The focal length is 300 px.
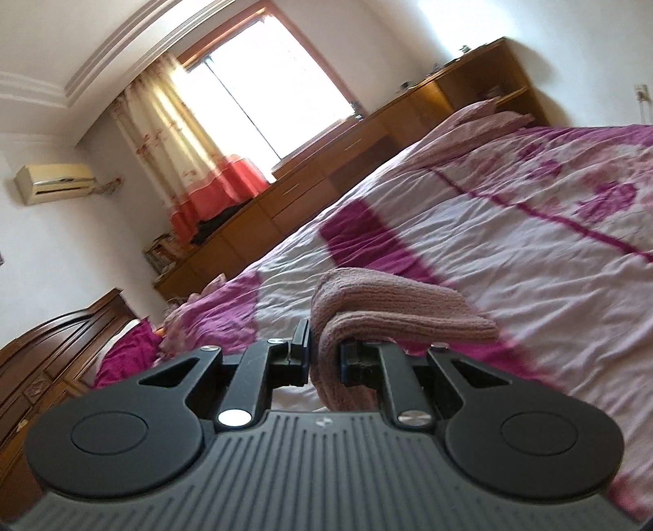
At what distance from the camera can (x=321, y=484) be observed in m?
0.039

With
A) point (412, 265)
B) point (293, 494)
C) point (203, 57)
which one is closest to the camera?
point (293, 494)

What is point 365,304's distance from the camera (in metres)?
0.120

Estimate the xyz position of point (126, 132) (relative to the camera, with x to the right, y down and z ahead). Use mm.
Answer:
(-1801, -1109, 2152)

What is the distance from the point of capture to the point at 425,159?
0.850 m

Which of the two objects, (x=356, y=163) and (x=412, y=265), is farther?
(x=356, y=163)

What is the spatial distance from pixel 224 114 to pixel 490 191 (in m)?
2.452

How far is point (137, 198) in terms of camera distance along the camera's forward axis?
2.387 metres

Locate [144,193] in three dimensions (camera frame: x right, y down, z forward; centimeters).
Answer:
(-165.3, -56.1, 238.1)

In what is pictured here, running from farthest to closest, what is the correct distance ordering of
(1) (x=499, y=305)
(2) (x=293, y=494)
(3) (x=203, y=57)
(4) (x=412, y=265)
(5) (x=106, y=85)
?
(3) (x=203, y=57) → (5) (x=106, y=85) → (4) (x=412, y=265) → (1) (x=499, y=305) → (2) (x=293, y=494)

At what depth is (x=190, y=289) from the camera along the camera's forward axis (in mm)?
2261

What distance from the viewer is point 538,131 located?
0.662m

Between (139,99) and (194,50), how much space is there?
0.668 m

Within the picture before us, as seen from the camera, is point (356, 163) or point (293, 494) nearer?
point (293, 494)

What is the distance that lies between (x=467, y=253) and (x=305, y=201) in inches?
70.45

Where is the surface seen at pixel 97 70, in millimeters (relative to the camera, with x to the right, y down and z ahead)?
(-1897, -1527, 1626)

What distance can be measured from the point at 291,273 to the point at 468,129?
720 mm

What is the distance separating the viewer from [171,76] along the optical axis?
2086mm

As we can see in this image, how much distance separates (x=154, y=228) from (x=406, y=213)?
2424 millimetres

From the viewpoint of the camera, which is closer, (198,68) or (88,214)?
(88,214)

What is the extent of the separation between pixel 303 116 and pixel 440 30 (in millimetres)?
1407

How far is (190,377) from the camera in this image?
68 mm

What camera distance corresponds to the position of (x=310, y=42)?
226.4cm
